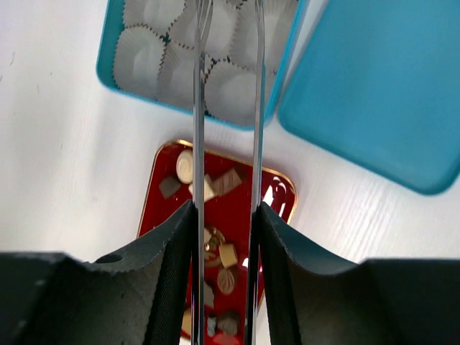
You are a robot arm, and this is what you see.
What side-to-side motion aligns the claw with the lid at pixel [372, 93] (millimeters)? Leave out the unit. Use signs: + is right. Answer: 145
fingertips to the red tray at pixel [227, 212] under 300 mm? Answer: yes
how far do I still have to push forward to be even with the lid at pixel [372, 93]
[millimeters] Leave out the unit. Answer: 160
